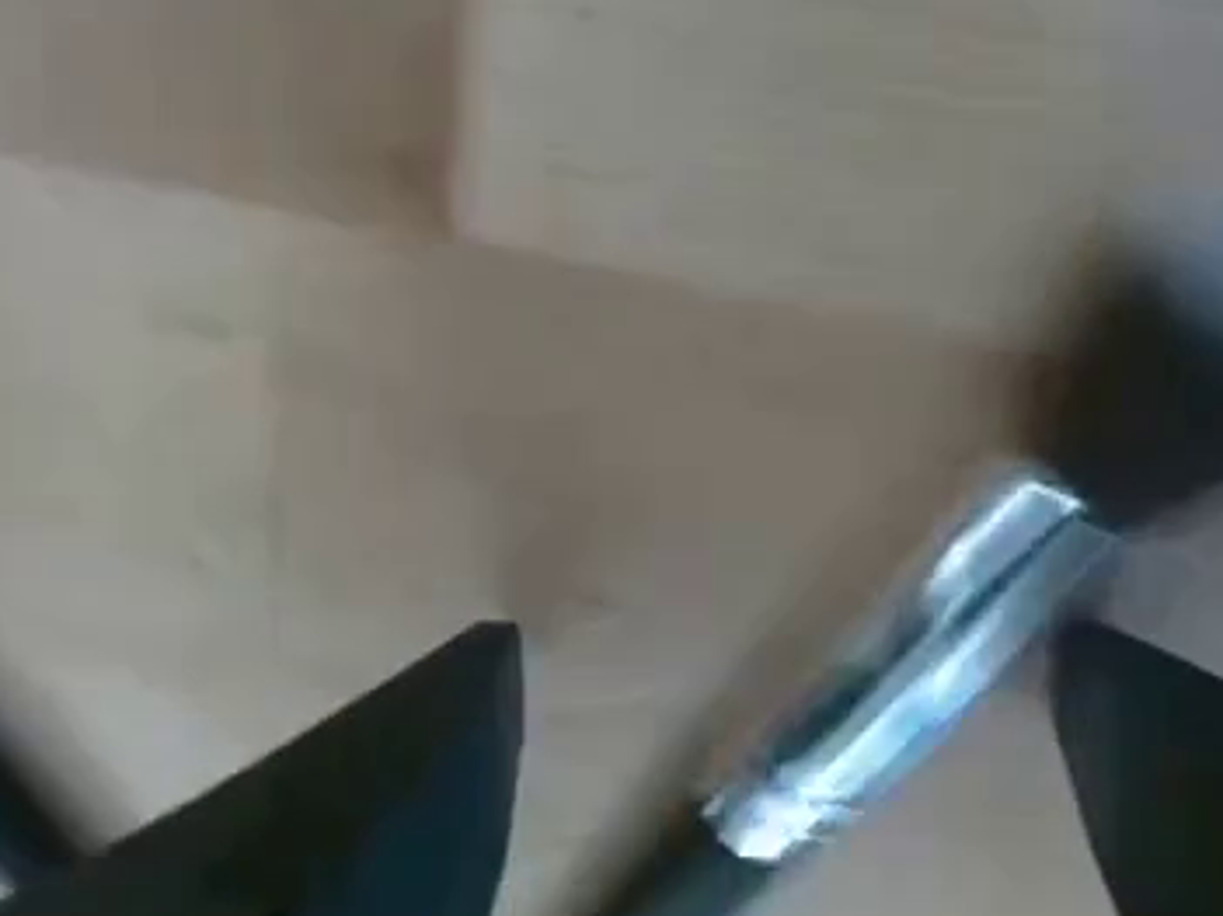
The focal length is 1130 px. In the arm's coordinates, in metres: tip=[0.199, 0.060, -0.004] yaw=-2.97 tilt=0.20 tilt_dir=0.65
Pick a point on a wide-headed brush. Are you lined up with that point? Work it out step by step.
Wide-headed brush: pixel (939, 673)
Where the gripper would land: (818, 666)
Error right in the picture: about 0.011 m
Error up in the picture: about 0.001 m
Picture right, in the arm's axes = (cos(yaw), sin(yaw)) = (cos(-2.97), sin(-2.97)) = (-0.985, -0.171)
Picture up, in the arm's axes = (-sin(yaw), cos(yaw)) = (0.171, -0.985)
Move = error right * picture right + error up * picture up = 0.011 * (-0.985, -0.171) + 0.001 * (0.171, -0.985) = (-0.011, -0.003) m
Goal = tip + move = (0.199, 0.060) + (-0.011, -0.003) = (0.188, 0.057) m
Length of the move = sqrt((-0.011)^2 + (-0.003)^2) = 0.011 m
Lined up (within 0.02 m)? 0.011 < 0.02, so yes
